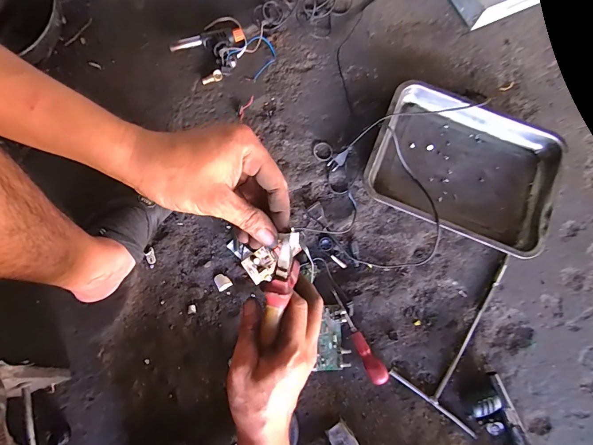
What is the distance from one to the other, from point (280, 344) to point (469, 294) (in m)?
0.464

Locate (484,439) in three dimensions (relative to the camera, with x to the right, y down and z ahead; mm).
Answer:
(320, 371, 581)

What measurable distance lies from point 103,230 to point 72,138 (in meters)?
0.318

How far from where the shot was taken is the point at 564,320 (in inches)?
24.87

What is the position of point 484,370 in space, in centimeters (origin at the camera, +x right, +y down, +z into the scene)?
(33.4, 26.3, 60.7)

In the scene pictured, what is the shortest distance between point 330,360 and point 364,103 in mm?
514

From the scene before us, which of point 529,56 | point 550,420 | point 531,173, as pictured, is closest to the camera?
point 550,420

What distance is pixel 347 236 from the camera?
668 mm

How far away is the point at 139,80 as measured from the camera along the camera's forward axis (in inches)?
28.50

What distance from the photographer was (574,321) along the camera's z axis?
0.632m

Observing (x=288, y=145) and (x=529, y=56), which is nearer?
(x=288, y=145)

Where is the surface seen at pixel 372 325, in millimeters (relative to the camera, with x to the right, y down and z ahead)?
(138, 189, 623)

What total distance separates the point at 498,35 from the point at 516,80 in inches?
4.42

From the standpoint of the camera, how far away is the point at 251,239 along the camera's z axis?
1.061 feet

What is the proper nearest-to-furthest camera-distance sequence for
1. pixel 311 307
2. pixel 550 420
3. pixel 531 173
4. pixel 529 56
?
pixel 311 307, pixel 550 420, pixel 531 173, pixel 529 56

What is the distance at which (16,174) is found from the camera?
0.982 ft

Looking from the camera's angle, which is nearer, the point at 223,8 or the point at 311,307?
the point at 311,307

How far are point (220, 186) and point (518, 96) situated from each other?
74.8 centimetres

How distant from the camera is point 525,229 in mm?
659

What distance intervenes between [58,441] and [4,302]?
0.290 meters

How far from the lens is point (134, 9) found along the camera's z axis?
2.446ft

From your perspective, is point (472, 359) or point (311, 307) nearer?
point (311, 307)

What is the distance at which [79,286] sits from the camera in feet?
1.598
